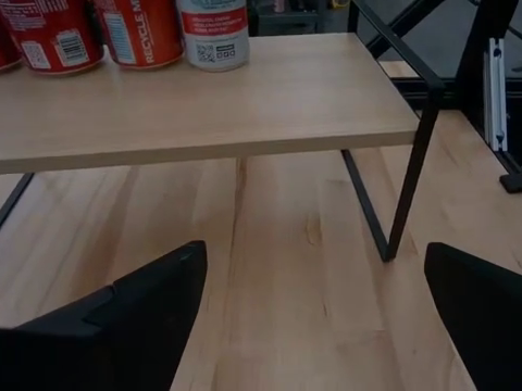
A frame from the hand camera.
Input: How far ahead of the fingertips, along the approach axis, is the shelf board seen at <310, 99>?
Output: Approx. 18.8 cm.
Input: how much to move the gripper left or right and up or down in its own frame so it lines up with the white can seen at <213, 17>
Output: 7.0 cm to the left, then 9.6 cm up.
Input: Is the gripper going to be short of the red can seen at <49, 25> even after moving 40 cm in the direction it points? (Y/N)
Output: N.
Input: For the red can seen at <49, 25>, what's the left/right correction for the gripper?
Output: 19.6 cm to the left.
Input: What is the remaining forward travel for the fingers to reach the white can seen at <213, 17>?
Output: Approx. 21.6 cm.
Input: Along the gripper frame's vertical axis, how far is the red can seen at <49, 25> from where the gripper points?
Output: 9.0 cm up.
